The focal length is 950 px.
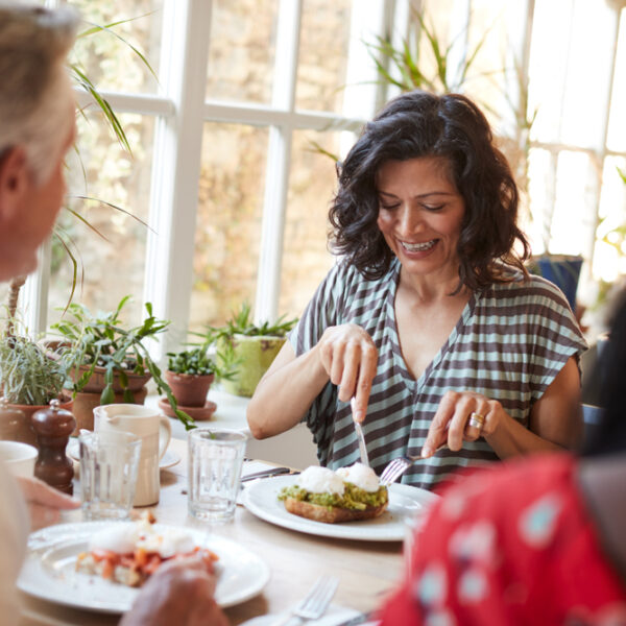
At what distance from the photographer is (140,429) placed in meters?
1.51

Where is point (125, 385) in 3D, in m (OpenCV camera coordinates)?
(-0.39, 0.15, 2.00)

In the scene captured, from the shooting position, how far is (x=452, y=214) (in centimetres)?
198

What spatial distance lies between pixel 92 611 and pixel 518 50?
4.08 metres

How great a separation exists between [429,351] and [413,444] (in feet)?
0.70

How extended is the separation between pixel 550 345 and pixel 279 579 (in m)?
0.95

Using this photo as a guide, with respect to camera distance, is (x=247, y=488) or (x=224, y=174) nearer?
(x=247, y=488)

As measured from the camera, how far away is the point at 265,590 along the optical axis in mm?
1234

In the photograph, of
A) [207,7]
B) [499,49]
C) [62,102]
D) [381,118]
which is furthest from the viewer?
[499,49]

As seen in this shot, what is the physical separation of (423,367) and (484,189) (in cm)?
40

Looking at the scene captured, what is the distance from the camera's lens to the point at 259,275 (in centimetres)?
348

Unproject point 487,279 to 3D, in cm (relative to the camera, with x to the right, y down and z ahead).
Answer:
(37, -7, 203)

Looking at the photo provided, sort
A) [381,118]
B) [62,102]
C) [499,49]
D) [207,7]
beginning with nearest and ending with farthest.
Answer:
[62,102], [381,118], [207,7], [499,49]

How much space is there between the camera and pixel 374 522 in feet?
4.90

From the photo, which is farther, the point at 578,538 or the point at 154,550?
the point at 154,550

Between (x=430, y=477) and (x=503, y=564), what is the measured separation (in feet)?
4.66

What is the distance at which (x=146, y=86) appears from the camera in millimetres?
2840

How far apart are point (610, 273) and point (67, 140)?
16.9 feet

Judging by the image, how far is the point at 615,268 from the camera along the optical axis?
18.7ft

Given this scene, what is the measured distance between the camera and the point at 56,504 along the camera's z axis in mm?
1316

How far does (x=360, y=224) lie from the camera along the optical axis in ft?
6.84

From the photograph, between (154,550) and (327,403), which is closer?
(154,550)

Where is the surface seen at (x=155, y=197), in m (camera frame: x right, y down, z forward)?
(-0.49, -0.36, 2.96)
